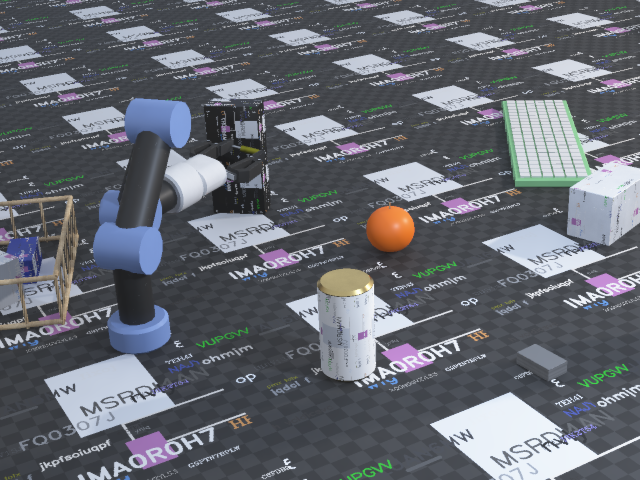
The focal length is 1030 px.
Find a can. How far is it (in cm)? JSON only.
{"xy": [346, 324], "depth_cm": 118.9}
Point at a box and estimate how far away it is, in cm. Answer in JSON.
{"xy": [605, 204], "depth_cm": 150.4}
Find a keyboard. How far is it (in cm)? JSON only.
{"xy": [543, 144], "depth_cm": 187.6}
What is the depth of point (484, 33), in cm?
268.6
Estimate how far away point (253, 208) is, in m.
1.686
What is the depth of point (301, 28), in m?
2.824
